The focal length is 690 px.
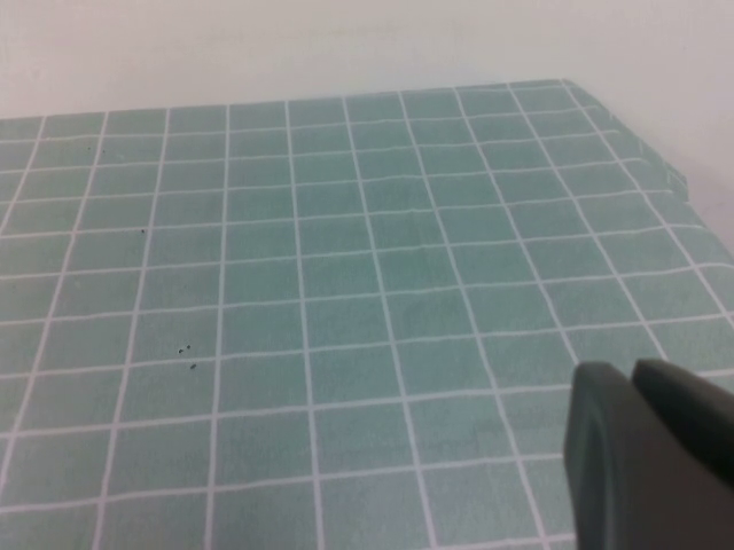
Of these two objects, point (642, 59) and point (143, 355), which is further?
point (642, 59)

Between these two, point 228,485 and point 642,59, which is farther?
point 642,59

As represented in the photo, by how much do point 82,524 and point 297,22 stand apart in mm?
347

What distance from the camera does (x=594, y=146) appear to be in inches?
18.55

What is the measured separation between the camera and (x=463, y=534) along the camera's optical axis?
0.256 m

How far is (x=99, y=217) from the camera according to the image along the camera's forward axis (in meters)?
0.401

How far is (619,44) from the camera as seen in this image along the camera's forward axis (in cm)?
51.2

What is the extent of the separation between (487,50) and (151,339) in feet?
1.075

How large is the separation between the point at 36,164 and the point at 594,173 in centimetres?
35.5

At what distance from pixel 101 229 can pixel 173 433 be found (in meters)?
0.156

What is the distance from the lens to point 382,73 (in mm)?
506

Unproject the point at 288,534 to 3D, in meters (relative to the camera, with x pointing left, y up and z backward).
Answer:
(0.025, -0.092, -0.255)

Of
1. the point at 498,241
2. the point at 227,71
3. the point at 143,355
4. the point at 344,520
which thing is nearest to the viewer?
the point at 344,520

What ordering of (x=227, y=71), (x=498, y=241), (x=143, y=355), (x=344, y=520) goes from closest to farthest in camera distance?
(x=344, y=520), (x=143, y=355), (x=498, y=241), (x=227, y=71)

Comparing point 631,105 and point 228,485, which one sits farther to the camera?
point 631,105

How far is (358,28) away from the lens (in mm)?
480

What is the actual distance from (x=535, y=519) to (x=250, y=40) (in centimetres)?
36.2

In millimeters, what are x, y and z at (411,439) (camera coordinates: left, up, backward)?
(-22, -65, -286)

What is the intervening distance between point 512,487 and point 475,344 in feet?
0.249

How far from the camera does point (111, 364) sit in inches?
12.43

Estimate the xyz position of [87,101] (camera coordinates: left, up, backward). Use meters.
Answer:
(0.189, 0.127, -0.489)

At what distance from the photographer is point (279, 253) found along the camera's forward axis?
1.237 feet

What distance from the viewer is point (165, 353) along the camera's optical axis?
1.053 ft
